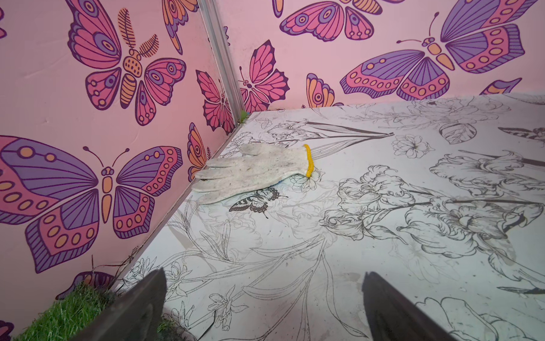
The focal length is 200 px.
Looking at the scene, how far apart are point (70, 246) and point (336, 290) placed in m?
0.34

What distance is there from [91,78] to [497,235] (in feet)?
1.71

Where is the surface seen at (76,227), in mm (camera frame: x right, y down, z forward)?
(-269, 73, 265)

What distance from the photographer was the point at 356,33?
44.4 cm

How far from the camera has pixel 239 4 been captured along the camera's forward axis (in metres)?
0.47

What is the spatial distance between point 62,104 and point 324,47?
19.32 inches

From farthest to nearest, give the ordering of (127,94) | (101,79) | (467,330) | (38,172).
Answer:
1. (127,94)
2. (101,79)
3. (38,172)
4. (467,330)

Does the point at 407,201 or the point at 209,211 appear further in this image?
the point at 209,211

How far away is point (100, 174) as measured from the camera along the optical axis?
28.8cm

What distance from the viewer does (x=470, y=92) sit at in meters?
0.45

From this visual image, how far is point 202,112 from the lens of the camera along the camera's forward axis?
1.614 ft

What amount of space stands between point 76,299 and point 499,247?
0.46m

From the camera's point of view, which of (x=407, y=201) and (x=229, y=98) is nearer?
(x=407, y=201)

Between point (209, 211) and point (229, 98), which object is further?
point (229, 98)

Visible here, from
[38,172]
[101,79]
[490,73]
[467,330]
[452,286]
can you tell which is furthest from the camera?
[490,73]

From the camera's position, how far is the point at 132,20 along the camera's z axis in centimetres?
32.5

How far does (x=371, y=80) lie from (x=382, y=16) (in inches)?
4.55

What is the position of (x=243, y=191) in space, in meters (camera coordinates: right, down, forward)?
(-0.049, 0.032, 0.328)

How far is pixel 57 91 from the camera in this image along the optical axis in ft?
0.79

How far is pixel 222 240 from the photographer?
0.27m

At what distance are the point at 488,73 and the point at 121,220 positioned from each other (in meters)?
0.73

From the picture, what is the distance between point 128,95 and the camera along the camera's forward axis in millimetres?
323

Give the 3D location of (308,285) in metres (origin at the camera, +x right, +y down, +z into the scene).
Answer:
(0.037, 0.111, 0.212)
